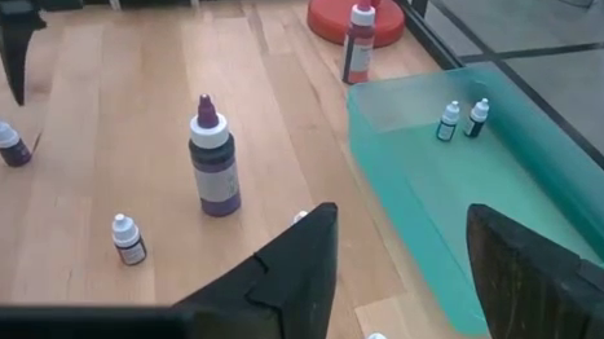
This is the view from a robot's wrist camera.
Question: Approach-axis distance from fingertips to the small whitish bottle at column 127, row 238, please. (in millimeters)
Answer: ~174 mm

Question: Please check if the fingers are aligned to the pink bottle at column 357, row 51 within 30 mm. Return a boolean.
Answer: true

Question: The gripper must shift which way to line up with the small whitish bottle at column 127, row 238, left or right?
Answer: left

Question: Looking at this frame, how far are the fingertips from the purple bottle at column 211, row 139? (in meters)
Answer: ~0.24 m

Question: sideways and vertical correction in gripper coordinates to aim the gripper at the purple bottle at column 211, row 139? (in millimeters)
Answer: left: 122 mm; down: 40 mm

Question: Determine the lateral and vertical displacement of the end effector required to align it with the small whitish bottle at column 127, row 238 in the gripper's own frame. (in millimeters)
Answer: left: 183 mm; down: 108 mm

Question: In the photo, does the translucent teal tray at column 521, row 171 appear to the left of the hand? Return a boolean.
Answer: false

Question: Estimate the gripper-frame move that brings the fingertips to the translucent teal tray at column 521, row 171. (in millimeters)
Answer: right: 166 mm; down: 119 mm; forward: 333 mm

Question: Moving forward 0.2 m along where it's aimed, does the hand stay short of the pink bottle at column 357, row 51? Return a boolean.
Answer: true

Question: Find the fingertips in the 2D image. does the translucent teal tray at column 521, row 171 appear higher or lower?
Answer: higher

